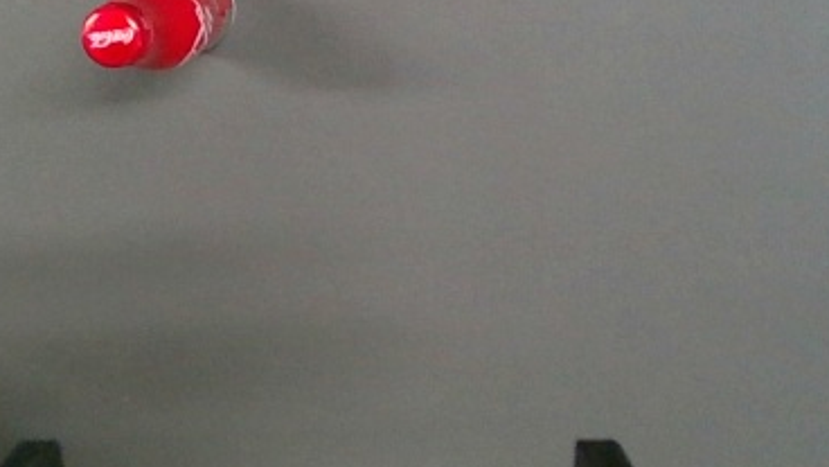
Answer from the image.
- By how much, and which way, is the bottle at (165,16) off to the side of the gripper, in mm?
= 87 left
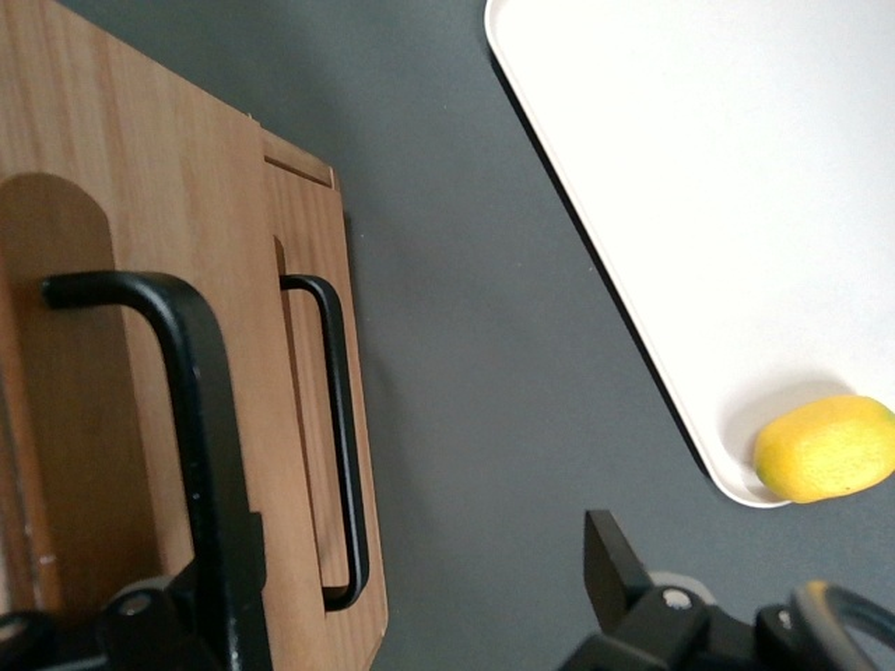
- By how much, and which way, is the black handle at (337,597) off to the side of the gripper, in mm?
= 48 left
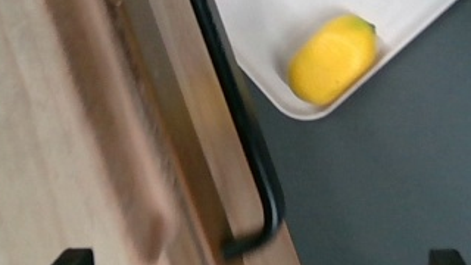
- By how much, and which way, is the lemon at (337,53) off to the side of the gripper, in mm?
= 44 right
